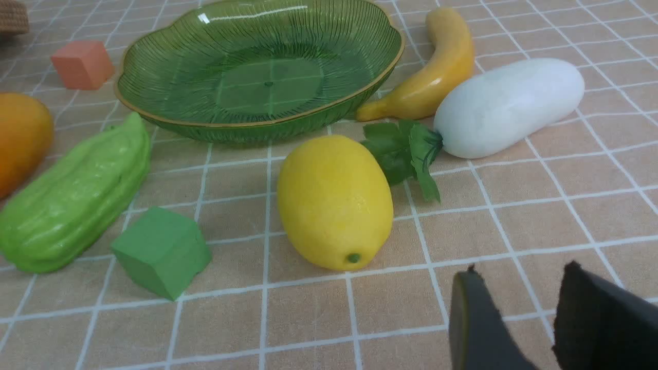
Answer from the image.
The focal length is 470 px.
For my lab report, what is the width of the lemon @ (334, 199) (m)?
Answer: Maybe 0.062 m.
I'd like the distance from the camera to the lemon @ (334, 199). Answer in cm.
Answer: Close to 23.7 cm.
